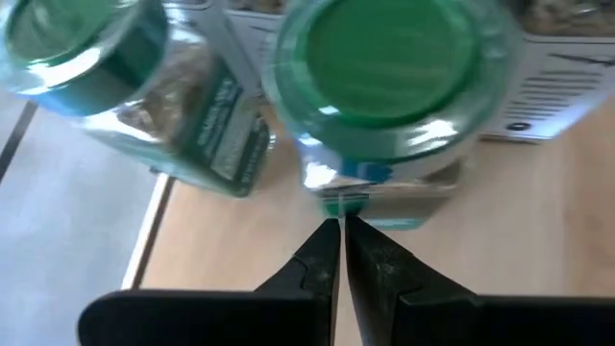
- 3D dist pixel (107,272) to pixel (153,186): 332 mm.
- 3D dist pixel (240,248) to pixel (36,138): 1649 mm.
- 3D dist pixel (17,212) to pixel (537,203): 1674 mm.
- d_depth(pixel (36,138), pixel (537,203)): 1188 mm.
